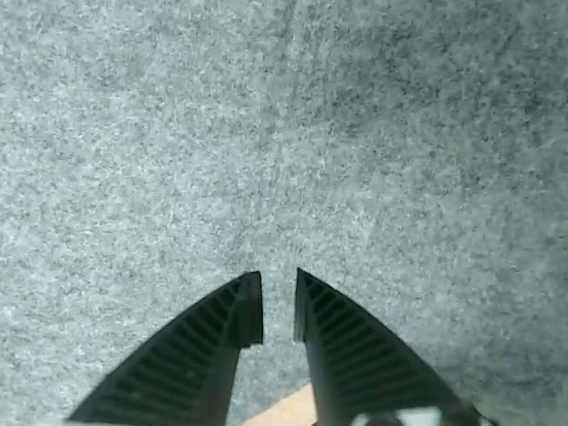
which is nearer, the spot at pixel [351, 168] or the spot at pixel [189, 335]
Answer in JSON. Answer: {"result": "spot at pixel [189, 335]"}
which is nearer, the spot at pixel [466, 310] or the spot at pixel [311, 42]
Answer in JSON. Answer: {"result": "spot at pixel [311, 42]"}
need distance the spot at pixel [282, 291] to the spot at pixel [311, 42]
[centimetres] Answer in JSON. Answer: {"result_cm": 10.7}
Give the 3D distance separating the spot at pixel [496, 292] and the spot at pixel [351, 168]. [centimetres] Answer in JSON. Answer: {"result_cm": 8.7}
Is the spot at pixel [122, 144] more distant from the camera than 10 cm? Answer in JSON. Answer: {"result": true}
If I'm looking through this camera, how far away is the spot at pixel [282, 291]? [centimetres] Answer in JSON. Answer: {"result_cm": 21.1}
